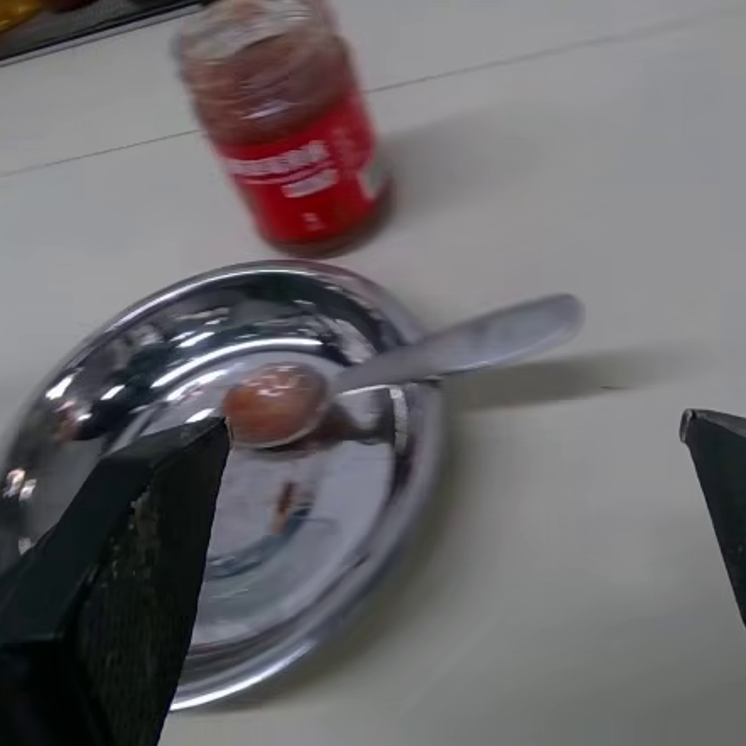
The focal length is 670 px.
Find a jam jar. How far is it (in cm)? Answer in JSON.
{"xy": [267, 70], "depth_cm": 20.7}
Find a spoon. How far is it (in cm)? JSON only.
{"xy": [279, 405], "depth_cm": 21.2}
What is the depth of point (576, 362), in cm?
19.5
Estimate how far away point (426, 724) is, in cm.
14.7
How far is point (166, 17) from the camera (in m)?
0.448
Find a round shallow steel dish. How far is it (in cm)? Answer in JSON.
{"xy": [316, 515], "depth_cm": 18.4}
